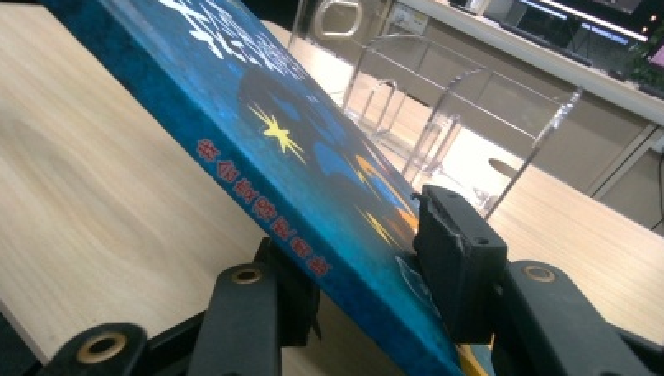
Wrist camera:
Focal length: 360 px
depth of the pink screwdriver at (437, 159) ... No pink screwdriver visible.
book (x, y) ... (271, 132)
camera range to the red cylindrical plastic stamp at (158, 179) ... Red cylindrical plastic stamp not visible.
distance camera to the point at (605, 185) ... 144.1 cm.
